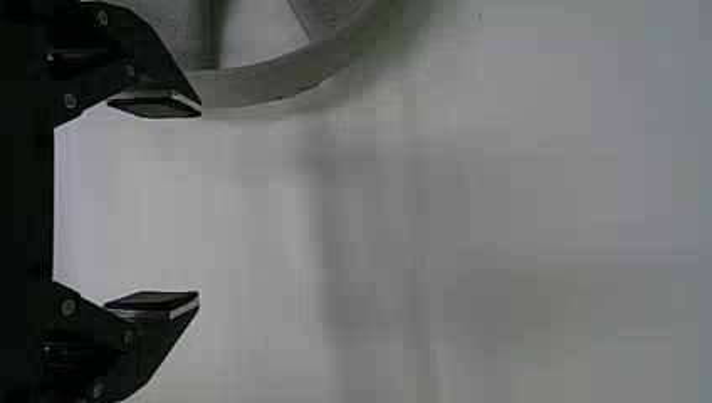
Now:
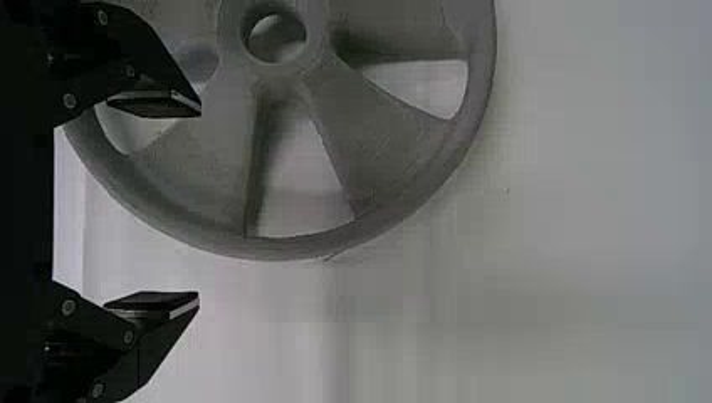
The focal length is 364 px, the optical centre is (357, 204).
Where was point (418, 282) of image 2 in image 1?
[399, 123]
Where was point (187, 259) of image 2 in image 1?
[149, 132]
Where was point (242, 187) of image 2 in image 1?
[194, 35]
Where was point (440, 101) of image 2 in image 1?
out of view
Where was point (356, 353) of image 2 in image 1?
[342, 206]
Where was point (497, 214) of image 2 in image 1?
[473, 41]
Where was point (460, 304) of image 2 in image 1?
[446, 141]
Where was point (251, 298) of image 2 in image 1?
[222, 163]
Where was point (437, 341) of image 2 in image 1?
[427, 182]
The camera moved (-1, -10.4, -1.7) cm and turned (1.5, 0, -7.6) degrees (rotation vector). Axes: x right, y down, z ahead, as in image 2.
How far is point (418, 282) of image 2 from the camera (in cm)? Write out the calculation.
In image 1: (399, 123)
Lens distortion: small
Corrected for the turn = (399, 123) rotated by (-1.5, 0, 7.6) degrees = (408, 139)
Shift in y = 139 - 282 = -143 px
Pixels from centre = 139 - 204 = -65 px
Depth = (focal length × move down - pixels from centre × move ahead) / shift = (364 × (-10.4) - (-65) × (-1.7)) / (-143) = (-3785.6 - 110.5) / (-143) = -3896.1 / (-143) = 27.2 cm
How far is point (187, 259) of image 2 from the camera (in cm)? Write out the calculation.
In image 1: (149, 132)
Lens distortion: small
Corrected for the turn = (149, 132) rotated by (-1.5, 0, 7.6) degrees = (161, 115)
Shift in y = 115 - 259 = -144 px
Pixels from centre = 115 - 204 = -89 px
Depth = (focal length × move down - pixels from centre × move ahead) / shift = (364 × (-10.4) - (-89) × (-1.7)) / (-144) = (-3785.6 - 151.3) / (-144) = -3936.9 / (-144) = 27.3 cm
